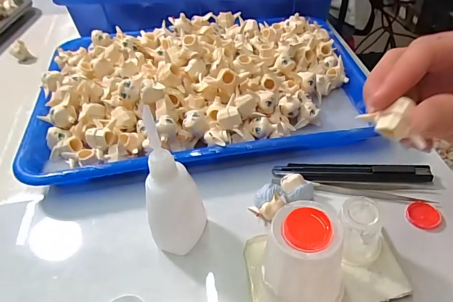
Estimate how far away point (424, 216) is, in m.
0.273
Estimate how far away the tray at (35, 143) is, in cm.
35.8
